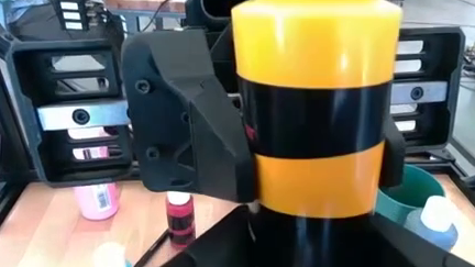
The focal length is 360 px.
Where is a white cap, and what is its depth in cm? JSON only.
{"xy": [440, 209], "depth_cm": 33.4}
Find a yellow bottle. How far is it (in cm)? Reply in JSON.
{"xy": [315, 28], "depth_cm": 6.3}
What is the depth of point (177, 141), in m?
0.13
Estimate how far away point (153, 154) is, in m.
0.13
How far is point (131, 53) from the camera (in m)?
0.12
